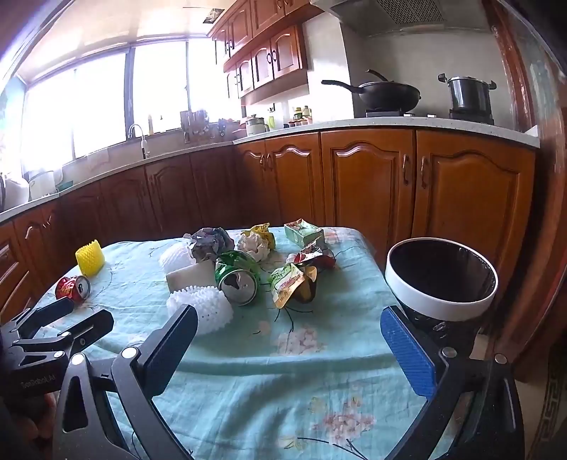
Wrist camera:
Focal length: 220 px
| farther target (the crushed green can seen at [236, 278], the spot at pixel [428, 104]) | the spot at pixel [428, 104] |
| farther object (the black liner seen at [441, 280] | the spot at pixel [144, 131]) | the spot at pixel [144, 131] |
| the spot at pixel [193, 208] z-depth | 149 cm |
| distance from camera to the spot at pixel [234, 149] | 153 cm |
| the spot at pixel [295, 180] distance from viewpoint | 115 cm |
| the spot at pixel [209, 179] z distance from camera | 150 cm |
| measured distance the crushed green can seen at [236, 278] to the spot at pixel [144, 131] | 196 cm |
